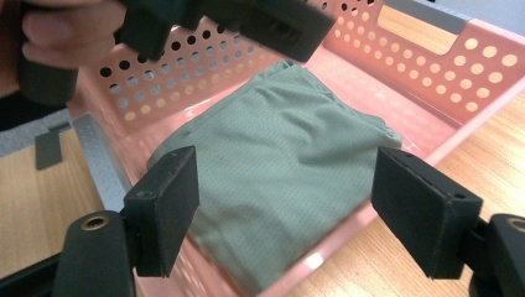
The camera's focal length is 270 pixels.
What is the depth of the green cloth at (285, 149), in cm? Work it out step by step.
Real span ~ 15.2 cm
Edge pixels: (193, 236), (339, 100)
Apparent span = sqrt((339 - 193)**2 + (236 - 100)**2) = 200 px
Distance from the camera = focal length * real span / apparent span = 270 * 15.2 / 200 = 20.5 cm
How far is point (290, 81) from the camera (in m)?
0.224
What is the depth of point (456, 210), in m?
0.066
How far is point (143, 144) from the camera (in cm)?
25.2
